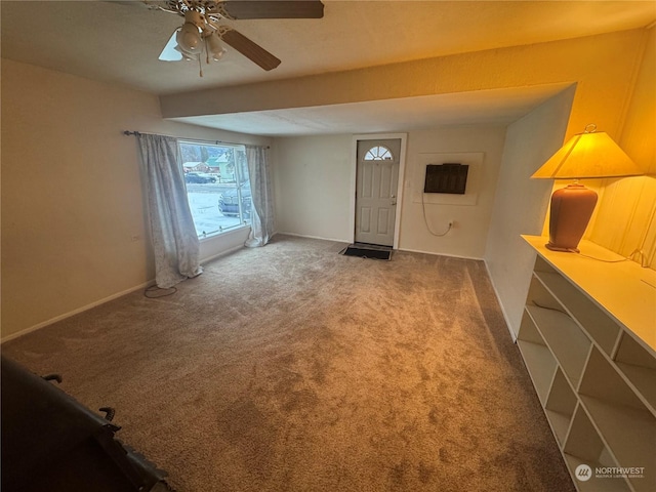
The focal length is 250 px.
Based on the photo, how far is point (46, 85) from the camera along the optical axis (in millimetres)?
2189

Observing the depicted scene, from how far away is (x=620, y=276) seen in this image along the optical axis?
4.00ft

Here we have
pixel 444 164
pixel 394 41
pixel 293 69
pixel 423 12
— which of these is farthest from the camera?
pixel 444 164

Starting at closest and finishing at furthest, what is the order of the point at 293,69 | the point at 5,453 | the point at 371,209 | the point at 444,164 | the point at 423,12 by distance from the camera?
the point at 5,453, the point at 423,12, the point at 293,69, the point at 444,164, the point at 371,209

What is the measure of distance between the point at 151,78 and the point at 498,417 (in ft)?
12.9

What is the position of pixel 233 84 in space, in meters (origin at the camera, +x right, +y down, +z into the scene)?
(-0.98, -1.67, 2.57)

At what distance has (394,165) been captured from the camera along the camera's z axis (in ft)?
14.3

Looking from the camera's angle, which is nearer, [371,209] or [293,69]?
[293,69]

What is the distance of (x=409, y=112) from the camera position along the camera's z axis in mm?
2611

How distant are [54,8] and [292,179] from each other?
3954 millimetres

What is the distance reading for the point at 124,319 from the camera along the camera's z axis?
8.20ft

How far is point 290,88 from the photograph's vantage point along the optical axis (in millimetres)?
2377

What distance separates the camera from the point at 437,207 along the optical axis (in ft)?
13.7

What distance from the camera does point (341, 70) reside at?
2.15m

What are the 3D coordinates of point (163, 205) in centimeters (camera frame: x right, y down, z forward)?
(-207, -51, 313)

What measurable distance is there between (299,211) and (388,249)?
2077 mm

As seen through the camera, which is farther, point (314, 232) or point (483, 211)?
point (314, 232)

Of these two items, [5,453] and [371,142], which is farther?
[371,142]

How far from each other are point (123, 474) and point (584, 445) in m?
2.07

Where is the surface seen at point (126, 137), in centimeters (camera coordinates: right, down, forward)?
(-227, -122, 280)

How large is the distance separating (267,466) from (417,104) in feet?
9.35

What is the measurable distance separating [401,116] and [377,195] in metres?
1.86

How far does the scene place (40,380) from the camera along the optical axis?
81 centimetres
